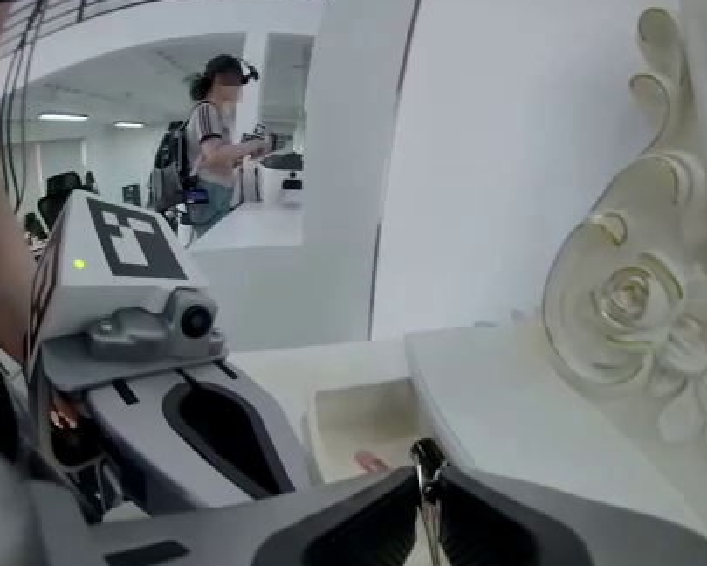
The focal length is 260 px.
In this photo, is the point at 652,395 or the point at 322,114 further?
the point at 322,114

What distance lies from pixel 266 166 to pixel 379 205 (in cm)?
153.1

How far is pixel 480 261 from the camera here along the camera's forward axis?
375mm

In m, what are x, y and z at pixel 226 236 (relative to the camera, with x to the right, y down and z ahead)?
(-0.450, -0.168, 0.956)

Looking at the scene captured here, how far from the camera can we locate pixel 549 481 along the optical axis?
9.6 cm

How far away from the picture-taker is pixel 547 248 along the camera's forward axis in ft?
0.815

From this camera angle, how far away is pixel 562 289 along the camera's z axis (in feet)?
0.595

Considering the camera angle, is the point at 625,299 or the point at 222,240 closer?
the point at 625,299

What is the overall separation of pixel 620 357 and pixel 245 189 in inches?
104.32

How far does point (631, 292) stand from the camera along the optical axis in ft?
0.369

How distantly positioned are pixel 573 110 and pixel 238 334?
1.065 metres

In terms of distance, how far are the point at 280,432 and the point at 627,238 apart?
0.261 meters

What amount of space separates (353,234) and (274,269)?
278 mm

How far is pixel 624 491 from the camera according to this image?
0.074m

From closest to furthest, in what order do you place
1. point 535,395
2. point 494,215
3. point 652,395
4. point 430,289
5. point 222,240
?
point 652,395 → point 535,395 → point 494,215 → point 430,289 → point 222,240

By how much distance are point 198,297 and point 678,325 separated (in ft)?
0.937

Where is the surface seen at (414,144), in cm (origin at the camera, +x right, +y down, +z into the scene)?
(13.5, -35.2, 63.3)

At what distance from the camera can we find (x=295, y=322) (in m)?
0.984

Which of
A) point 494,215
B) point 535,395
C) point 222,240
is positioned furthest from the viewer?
point 222,240

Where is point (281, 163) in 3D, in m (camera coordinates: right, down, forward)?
(-0.564, -0.904, 2.047)

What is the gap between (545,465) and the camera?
106 millimetres

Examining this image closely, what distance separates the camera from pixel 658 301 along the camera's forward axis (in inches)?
3.70

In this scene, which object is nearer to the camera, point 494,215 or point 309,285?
point 494,215
